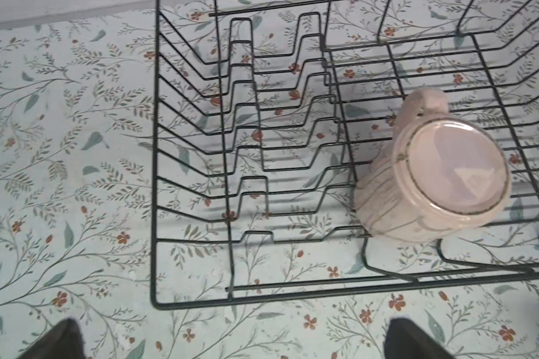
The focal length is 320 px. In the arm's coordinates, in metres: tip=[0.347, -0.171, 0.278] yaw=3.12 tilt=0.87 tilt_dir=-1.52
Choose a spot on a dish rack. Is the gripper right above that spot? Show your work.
Dish rack: pixel (292, 62)
Spot straight below the gripper: (256, 311)
Error right in the image ≈ 0.059 m
Error up in the image ≈ 0.298 m
Image right, in the arm's axes = (cos(yaw), sin(yaw)) = (cos(3.12), sin(3.12)) = (-1.000, 0.022)
Image up, in the arm's axes = (-sin(yaw), cos(yaw)) = (-0.022, -1.000)
Move = error right * image right + error up * image up = 0.059 * (-1.000, 0.022) + 0.298 * (-0.022, -1.000) = (-0.066, -0.297) m
Goal = tip + move = (0.347, -0.171) + (-0.066, -0.297) = (0.281, -0.468) m
Length of the move = sqrt((-0.066)^2 + (-0.297)^2) = 0.304 m
Lined up (within 0.02 m)? 0.304 >= 0.02, so no
